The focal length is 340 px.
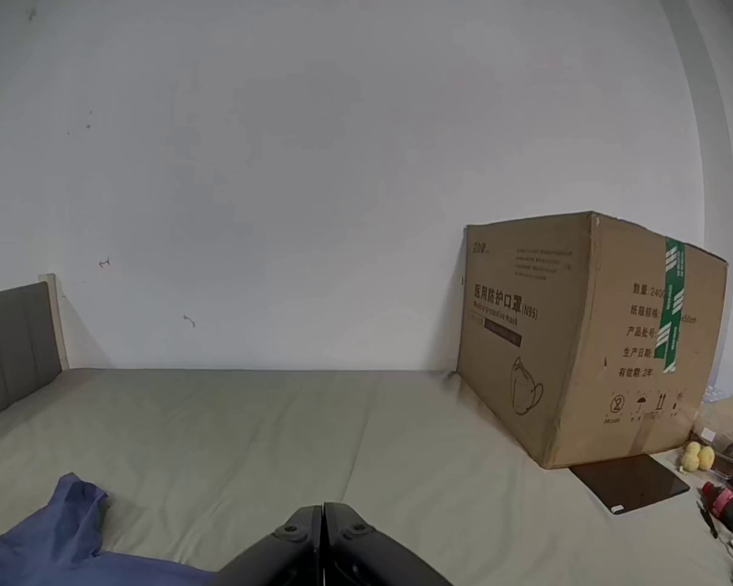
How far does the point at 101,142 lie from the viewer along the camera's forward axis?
0.938m

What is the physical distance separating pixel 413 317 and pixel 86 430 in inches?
38.93

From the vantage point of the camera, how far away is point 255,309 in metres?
1.063

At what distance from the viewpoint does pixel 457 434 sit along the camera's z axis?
2.291ft

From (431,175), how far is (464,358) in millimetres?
593

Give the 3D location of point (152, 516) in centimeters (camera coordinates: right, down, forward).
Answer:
(-31.9, 32.4, 37.0)

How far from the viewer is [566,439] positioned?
0.563 meters

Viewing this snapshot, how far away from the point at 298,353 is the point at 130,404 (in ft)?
1.794

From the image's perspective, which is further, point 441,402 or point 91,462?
point 441,402

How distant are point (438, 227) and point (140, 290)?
1.011m

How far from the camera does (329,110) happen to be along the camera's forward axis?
3.295 ft

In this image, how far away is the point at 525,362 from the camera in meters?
0.714

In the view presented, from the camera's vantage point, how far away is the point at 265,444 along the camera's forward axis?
0.617m

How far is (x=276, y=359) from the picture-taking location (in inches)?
42.76

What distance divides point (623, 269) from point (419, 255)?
2.100 ft

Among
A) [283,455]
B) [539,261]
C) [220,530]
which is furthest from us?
[539,261]

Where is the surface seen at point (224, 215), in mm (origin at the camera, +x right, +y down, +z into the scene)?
(-439, -260, 1021)

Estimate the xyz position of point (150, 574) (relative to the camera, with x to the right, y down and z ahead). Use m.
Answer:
(-0.254, 0.324, 0.255)

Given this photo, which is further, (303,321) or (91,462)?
(303,321)

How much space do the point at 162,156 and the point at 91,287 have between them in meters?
0.535

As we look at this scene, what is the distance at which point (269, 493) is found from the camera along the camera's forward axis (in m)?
0.469

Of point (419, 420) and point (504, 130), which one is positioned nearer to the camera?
point (419, 420)

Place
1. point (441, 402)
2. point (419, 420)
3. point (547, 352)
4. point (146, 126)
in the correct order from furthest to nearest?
1. point (146, 126)
2. point (441, 402)
3. point (419, 420)
4. point (547, 352)
